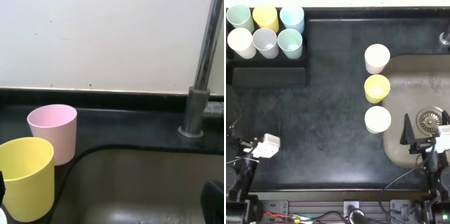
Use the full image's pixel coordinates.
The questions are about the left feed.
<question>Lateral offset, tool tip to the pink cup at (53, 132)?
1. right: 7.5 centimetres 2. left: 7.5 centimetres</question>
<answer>2</answer>
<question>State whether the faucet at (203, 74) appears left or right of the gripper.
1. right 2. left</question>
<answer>1</answer>
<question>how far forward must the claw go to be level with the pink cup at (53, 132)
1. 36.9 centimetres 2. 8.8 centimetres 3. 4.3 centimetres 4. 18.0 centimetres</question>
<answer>4</answer>
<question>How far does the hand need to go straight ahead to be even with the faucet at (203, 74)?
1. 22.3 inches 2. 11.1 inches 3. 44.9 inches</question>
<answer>2</answer>
